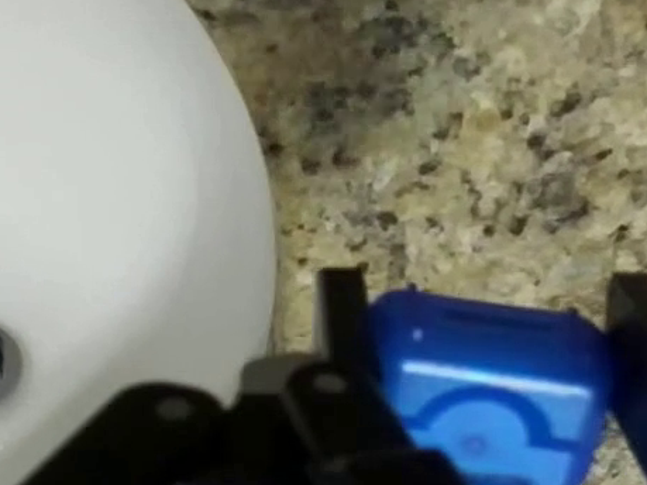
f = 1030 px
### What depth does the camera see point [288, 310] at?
approximately 0.292 metres

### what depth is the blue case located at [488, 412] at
approximately 0.161 metres

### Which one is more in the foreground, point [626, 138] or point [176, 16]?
point [176, 16]

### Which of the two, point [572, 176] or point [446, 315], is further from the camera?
point [572, 176]

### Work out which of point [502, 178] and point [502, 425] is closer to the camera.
point [502, 425]

